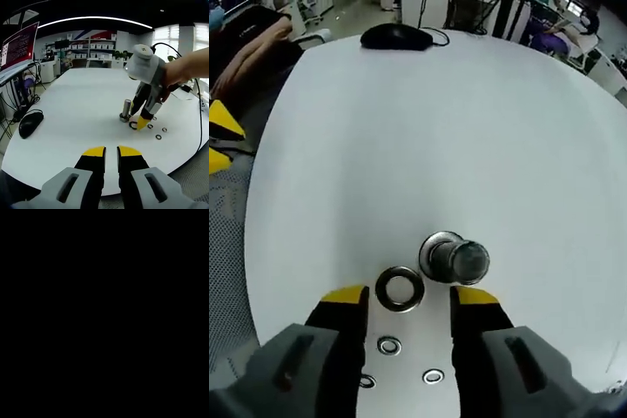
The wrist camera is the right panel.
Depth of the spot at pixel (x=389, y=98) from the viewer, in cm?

The camera is 17 cm from the spot at pixel (x=389, y=98).

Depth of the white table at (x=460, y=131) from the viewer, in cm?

The camera is 16 cm from the white table at (x=460, y=131).

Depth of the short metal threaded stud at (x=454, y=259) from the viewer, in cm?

The camera is 7 cm from the short metal threaded stud at (x=454, y=259).

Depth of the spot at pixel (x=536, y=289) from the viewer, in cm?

The camera is 13 cm from the spot at pixel (x=536, y=289).

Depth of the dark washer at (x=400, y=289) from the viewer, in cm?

The camera is 13 cm from the dark washer at (x=400, y=289).

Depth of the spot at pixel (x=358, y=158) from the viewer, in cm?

The camera is 15 cm from the spot at pixel (x=358, y=158).

